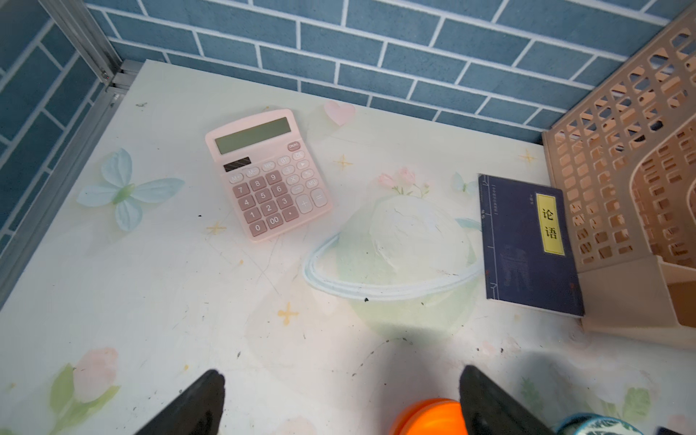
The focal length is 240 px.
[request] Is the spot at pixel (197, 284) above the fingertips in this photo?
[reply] yes
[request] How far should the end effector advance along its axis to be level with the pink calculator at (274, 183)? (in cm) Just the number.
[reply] 24.2
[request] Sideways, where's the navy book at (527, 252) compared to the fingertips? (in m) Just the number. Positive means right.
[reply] +0.268
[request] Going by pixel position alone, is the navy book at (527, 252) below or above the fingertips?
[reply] above
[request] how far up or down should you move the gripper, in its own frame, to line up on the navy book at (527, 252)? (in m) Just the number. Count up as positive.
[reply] -0.093
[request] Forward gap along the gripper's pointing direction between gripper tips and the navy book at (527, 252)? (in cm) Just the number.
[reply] 23.5
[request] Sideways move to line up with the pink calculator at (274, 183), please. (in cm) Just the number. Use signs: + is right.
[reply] -8.5
